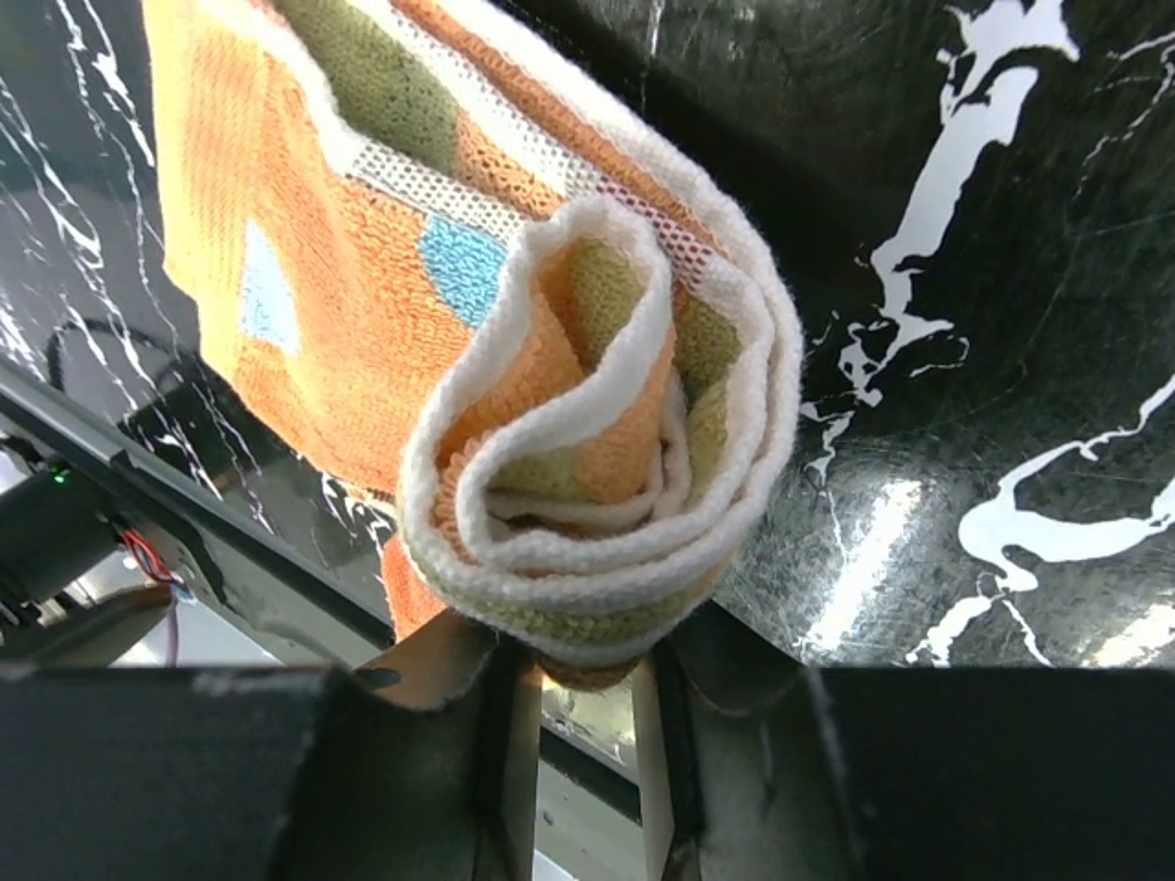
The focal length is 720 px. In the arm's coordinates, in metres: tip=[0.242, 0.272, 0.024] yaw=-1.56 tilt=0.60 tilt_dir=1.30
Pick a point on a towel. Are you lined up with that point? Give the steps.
Towel: at (463, 279)
Going straight down, the gripper lands at: (628, 493)
Offset right in the image ≈ -0.015 m
Offset up in the image ≈ 0.059 m
Image right, in the arm's axes = (cos(yaw), sin(yaw)) = (cos(-1.56), sin(-1.56)) = (0.011, -1.000)
Image up, in the arm's axes = (-sin(yaw), cos(yaw)) = (1.000, 0.011)
Move = offset right × image right + offset up × image up = -0.015 × (0.011, -1.000) + 0.059 × (1.000, 0.011) = (0.059, 0.016) m
Target = tip + move = (0.242, 0.272) + (0.059, 0.016) = (0.301, 0.288) m
Length of the move = √(0.059² + 0.016²) = 0.061 m
Lined up (within 0.02 m)? 0.061 ≥ 0.02, so no
